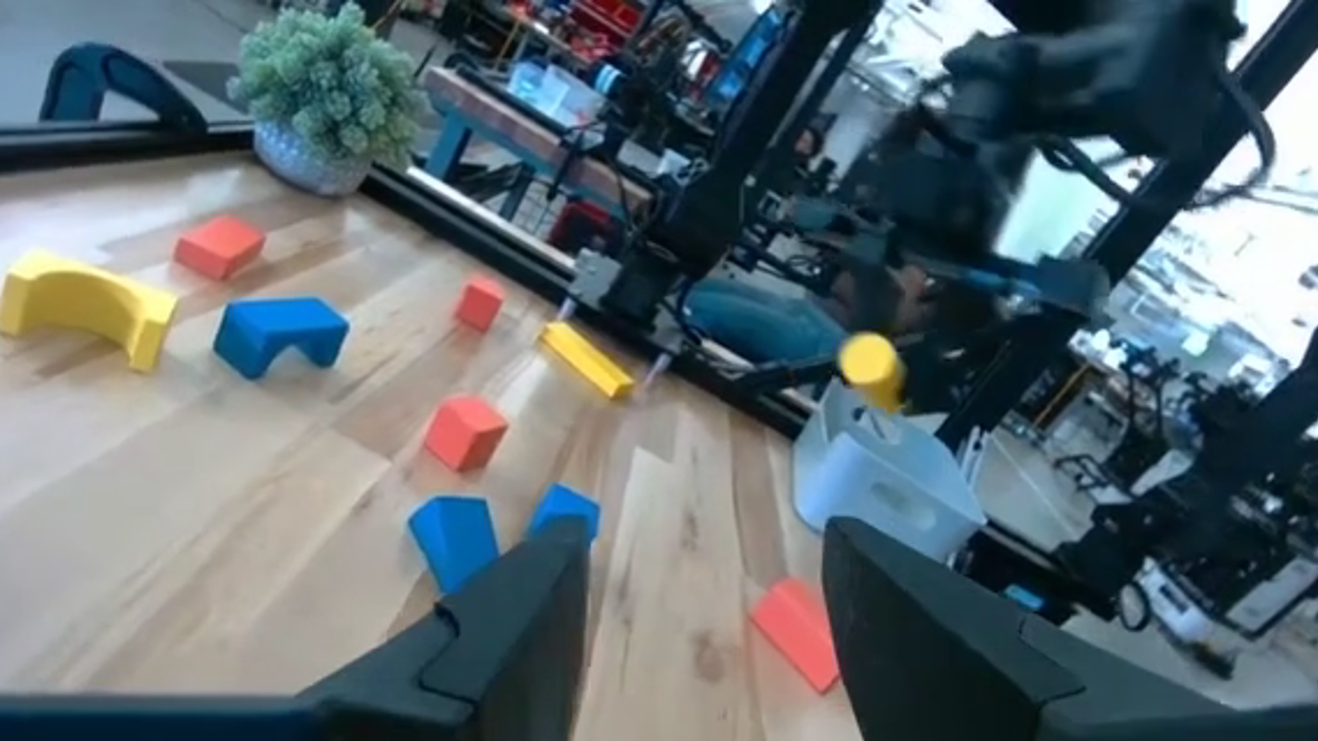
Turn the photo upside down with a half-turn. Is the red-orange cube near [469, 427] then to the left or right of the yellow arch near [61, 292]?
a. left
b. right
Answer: a. left
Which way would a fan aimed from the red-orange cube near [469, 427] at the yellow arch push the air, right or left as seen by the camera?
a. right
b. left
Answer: b. left
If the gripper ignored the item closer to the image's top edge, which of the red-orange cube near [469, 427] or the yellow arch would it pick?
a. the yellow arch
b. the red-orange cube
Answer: b. the red-orange cube
